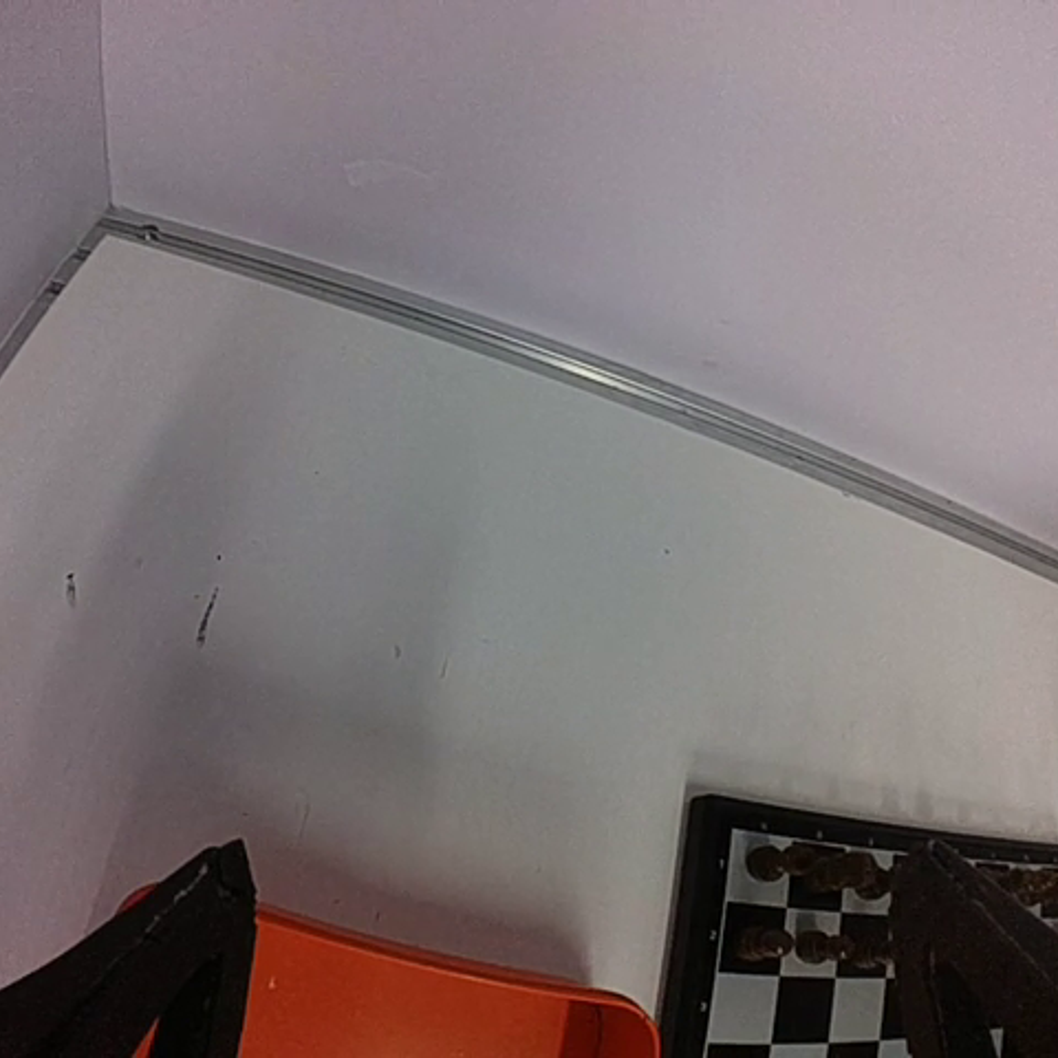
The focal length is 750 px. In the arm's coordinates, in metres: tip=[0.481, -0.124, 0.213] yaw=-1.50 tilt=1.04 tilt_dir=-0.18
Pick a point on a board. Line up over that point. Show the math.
Board: at (730, 1008)
Going straight down, the gripper lands at: (369, 911)
Error right in the image ~ 0.148 m
Error up in the image ~ -0.041 m
Image right, in the arm's axes = (cos(yaw), sin(yaw)) = (cos(-1.50), sin(-1.50)) = (0.071, -0.997)
Image up, in the arm's axes = (-sin(yaw), cos(yaw)) = (0.997, 0.071)
Move = error right * image right + error up * image up = 0.148 * (0.071, -0.997) + (-0.041) * (0.997, 0.071) = (-0.030, -0.150) m
New position = tip + move = (0.481, -0.124) + (-0.030, -0.150) = (0.451, -0.274) m
Distance to move = sqrt((-0.030)**2 + (-0.150)**2) = 0.153 m
Already lined up (within 0.02 m)? 0.153 >= 0.02, so no
